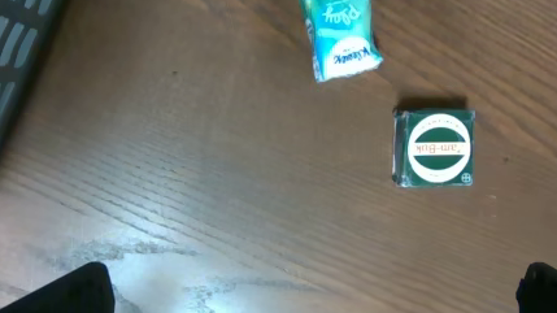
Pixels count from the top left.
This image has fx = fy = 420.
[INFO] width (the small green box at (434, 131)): 6.7 cm
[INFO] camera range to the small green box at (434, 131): 34.2 cm
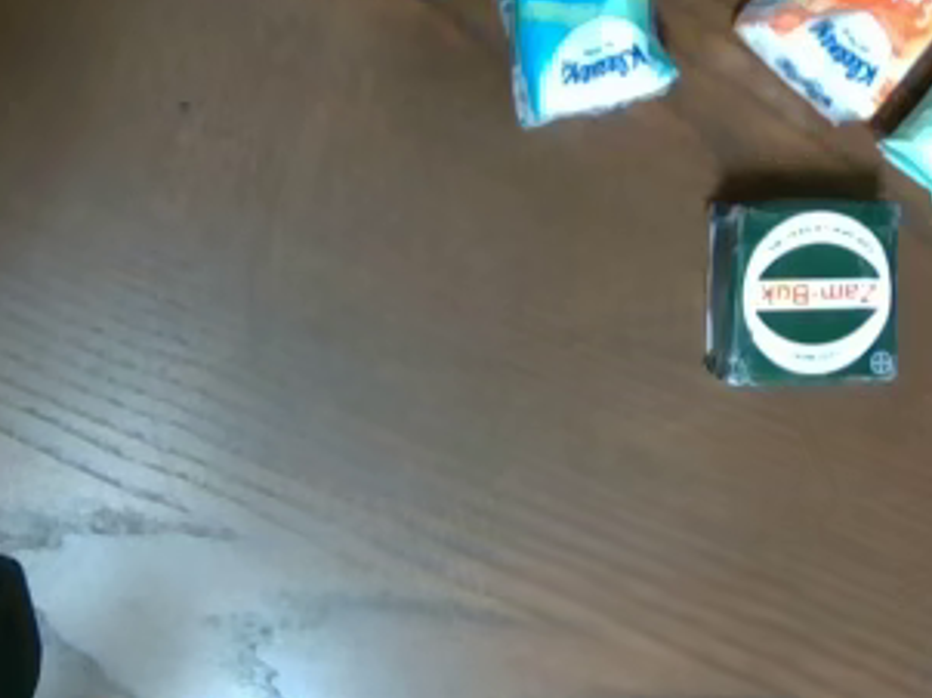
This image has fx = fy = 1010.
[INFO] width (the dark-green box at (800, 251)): 6.6 cm
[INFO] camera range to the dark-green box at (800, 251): 34.0 cm
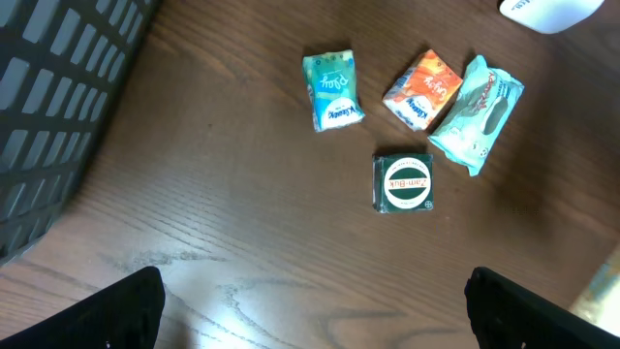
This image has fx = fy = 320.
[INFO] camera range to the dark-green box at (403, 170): 34.0 cm
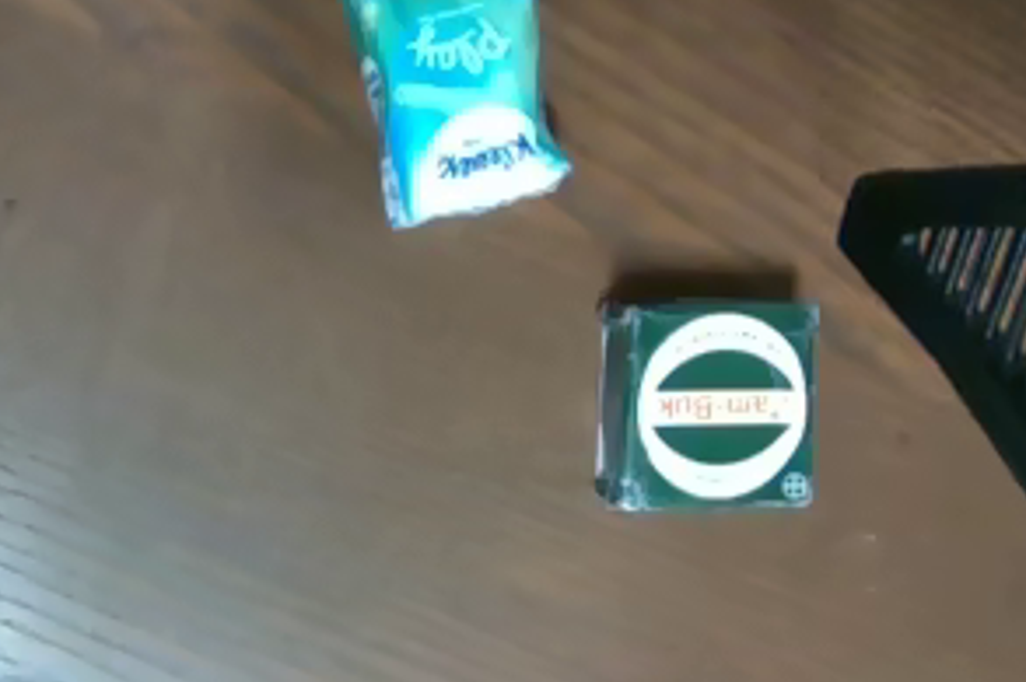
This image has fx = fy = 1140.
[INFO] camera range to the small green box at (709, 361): 34.2 cm
